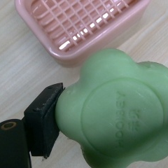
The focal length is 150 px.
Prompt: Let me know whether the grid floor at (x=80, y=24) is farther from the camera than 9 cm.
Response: Yes

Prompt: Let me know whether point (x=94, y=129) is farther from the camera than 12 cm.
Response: No

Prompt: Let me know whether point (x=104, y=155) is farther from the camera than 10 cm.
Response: No

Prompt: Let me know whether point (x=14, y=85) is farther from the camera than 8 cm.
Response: Yes

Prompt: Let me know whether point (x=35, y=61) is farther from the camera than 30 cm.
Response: No

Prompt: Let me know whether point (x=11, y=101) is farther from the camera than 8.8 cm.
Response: Yes

